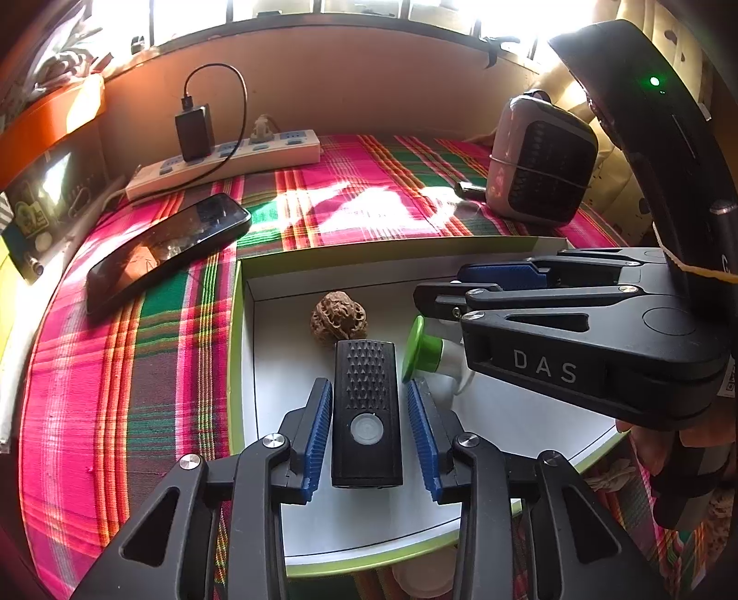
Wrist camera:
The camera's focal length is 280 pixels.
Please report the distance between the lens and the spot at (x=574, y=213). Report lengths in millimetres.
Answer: Depth: 236 mm.
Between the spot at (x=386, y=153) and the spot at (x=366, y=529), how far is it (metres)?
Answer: ~0.397 m
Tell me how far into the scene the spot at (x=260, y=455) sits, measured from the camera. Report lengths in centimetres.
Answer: It's 7.1 cm away.
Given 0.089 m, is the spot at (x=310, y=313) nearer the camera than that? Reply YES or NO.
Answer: NO
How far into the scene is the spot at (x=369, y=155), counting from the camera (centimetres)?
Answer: That's 33.3 cm.
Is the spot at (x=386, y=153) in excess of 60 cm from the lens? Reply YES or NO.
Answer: NO
